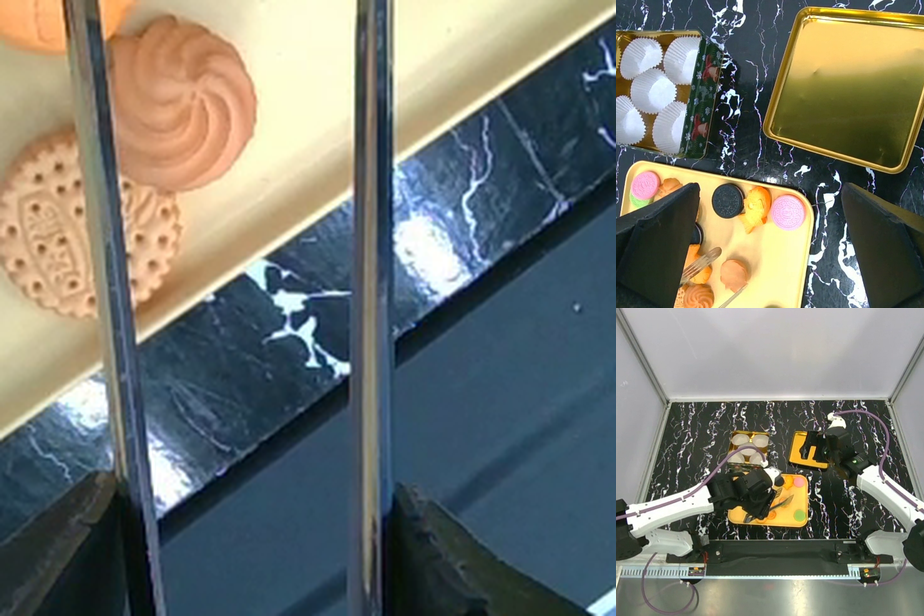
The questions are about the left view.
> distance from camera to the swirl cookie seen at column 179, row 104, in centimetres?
23.4 cm.
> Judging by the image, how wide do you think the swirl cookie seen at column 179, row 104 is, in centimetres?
3.5 cm.
